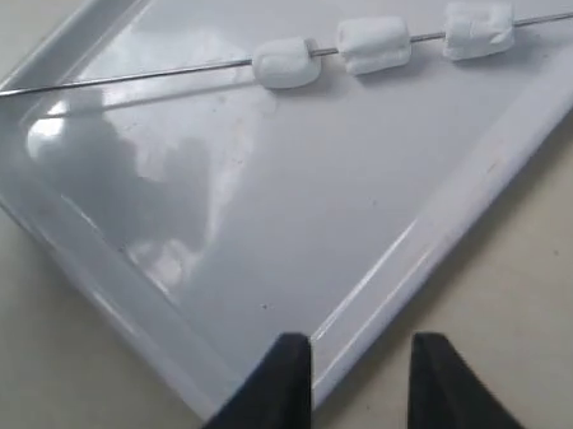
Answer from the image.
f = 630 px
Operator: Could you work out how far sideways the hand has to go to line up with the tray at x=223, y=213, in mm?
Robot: Left: 55 millimetres.
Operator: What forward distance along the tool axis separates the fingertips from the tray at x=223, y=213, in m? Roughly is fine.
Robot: Around 0.13 metres.
